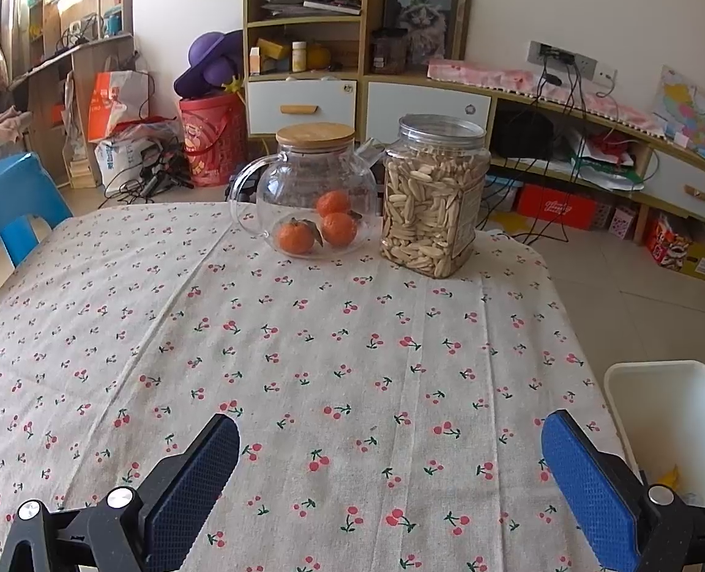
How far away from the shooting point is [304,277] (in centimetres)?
38.1

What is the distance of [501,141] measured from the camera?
41.05 inches

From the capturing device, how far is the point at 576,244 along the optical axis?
1.056 meters

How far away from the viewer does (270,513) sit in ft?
0.650

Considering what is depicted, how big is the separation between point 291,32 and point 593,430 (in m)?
1.473

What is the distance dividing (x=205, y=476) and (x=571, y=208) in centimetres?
133.0

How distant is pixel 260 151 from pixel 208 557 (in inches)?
54.56

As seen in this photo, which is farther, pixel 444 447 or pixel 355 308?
pixel 355 308

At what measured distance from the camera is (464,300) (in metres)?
0.353

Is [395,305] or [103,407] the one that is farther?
[395,305]

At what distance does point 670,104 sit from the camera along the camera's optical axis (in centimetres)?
90.4

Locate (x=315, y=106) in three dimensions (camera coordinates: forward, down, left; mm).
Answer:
(1079, -560, 125)

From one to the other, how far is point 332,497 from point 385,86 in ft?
3.538

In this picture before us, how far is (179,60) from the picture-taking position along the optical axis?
1318 mm

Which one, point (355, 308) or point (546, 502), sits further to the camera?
point (355, 308)

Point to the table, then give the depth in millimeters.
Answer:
[306, 349], 308 millimeters

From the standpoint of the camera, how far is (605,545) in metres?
0.054

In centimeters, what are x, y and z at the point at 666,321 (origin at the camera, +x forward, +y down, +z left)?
(77.7, 8.3, -86.4)
